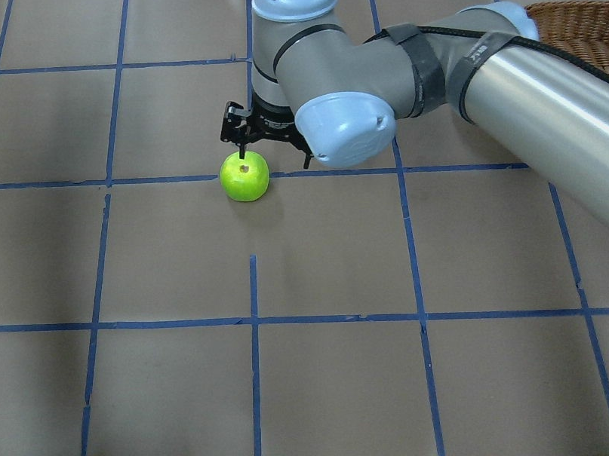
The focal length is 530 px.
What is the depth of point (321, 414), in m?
0.725
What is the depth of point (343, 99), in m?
0.432
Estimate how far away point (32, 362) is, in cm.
77.6
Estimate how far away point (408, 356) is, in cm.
75.2
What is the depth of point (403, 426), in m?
0.716
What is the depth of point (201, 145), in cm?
90.9
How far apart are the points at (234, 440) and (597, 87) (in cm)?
60.6
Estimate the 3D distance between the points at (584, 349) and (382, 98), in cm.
56.6
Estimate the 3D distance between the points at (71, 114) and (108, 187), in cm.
16.7
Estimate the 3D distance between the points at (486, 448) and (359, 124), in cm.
53.9
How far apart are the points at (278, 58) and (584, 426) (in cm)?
65.7
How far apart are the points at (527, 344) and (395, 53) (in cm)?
53.1
